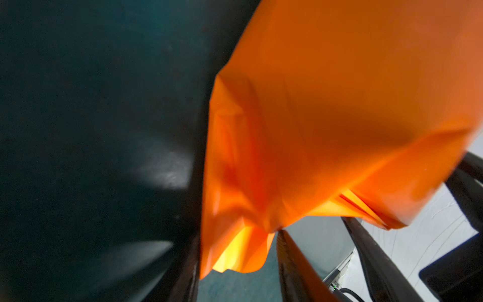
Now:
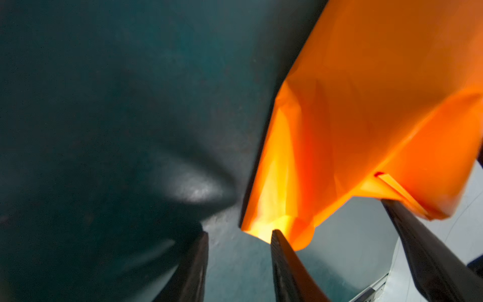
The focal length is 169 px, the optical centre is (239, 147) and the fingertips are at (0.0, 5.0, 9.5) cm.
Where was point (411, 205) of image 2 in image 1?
[371, 218]
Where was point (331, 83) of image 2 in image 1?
[264, 87]
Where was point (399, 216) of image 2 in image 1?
[355, 233]
